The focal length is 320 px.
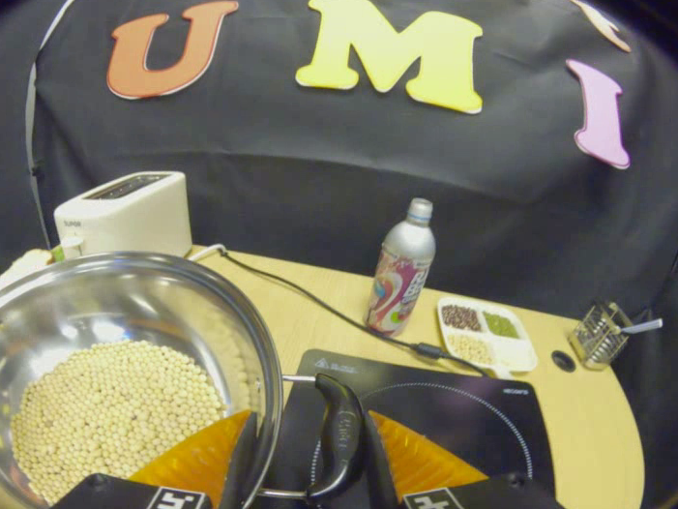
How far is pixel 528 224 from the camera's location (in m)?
0.579

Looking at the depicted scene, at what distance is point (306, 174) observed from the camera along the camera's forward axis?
60.2 cm

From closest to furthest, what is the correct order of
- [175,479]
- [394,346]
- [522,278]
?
1. [175,479]
2. [394,346]
3. [522,278]

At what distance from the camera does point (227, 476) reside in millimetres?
70

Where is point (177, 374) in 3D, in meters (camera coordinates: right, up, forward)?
(-0.116, -0.096, 0.187)

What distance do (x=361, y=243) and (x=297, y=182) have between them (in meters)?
0.194

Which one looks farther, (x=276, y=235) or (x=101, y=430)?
(x=276, y=235)

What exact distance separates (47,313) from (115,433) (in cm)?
13.8

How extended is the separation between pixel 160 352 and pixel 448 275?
0.598 m

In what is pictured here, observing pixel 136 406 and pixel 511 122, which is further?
pixel 511 122

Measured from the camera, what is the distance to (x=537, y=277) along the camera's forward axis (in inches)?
24.46

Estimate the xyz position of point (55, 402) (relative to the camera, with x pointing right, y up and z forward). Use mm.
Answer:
(-211, -117, 131)

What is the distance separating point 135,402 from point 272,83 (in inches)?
23.78

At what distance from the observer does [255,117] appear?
540 millimetres

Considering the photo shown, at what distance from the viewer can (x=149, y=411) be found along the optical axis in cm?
15.4

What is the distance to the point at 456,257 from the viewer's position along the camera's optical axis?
2.103 feet

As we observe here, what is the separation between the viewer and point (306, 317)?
425mm

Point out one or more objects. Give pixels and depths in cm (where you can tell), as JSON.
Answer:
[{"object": "black cooktop", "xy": [455, 414], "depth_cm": 24.4}, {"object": "divided dish", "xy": [486, 332], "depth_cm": 42.4}, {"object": "little wire rack", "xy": [598, 332]}, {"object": "bottle", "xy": [401, 269], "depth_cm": 36.9}]
